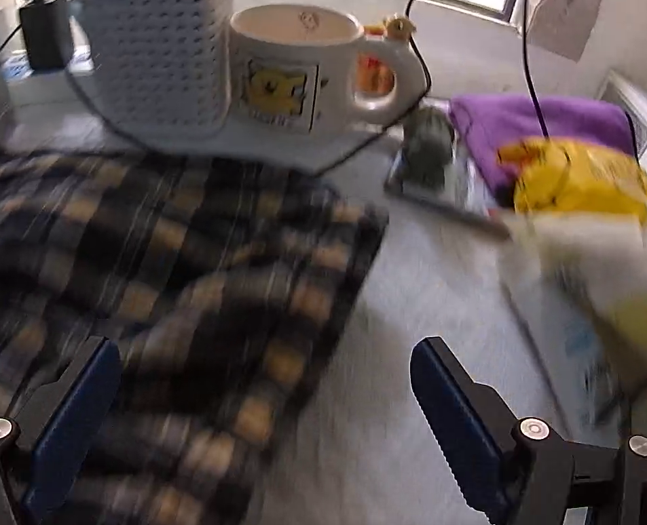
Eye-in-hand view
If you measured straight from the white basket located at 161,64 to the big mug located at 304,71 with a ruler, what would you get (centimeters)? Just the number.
9.2
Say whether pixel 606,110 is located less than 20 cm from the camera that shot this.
Nope
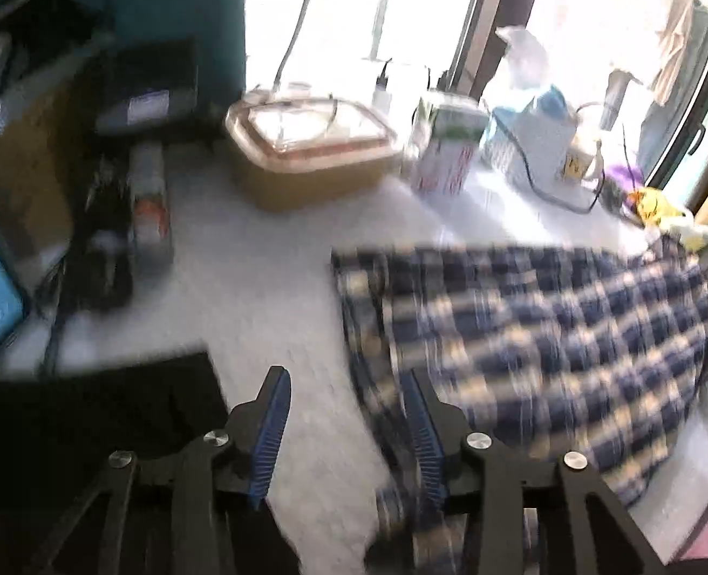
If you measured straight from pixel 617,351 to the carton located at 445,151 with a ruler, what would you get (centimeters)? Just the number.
25.3
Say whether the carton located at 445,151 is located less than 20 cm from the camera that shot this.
Nope
